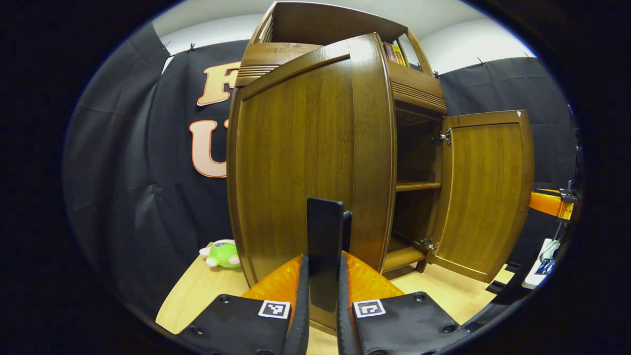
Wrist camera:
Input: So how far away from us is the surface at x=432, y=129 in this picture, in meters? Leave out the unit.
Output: 0.439
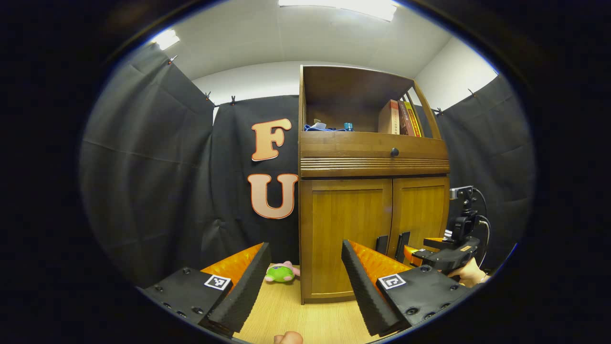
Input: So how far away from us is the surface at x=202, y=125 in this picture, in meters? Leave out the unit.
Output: 0.846
